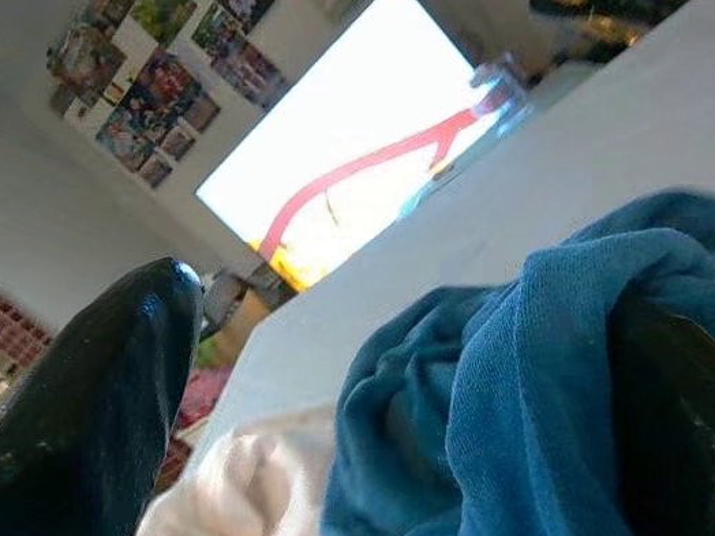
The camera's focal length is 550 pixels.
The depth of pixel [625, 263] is 9 cm.
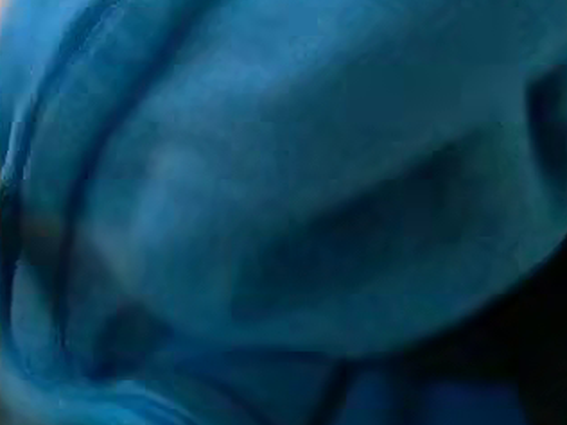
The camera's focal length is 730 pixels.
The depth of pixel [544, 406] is 9 cm.
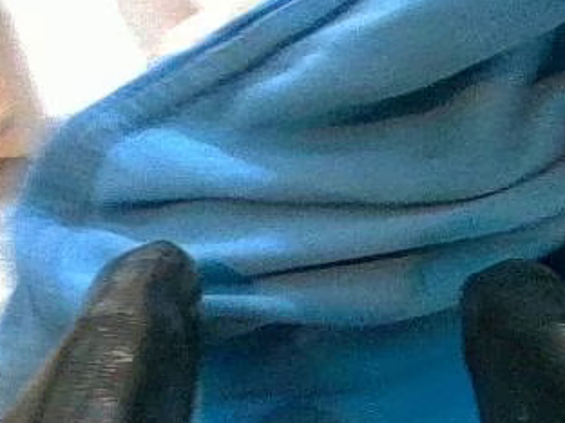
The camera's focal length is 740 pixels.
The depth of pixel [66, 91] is 18 cm.
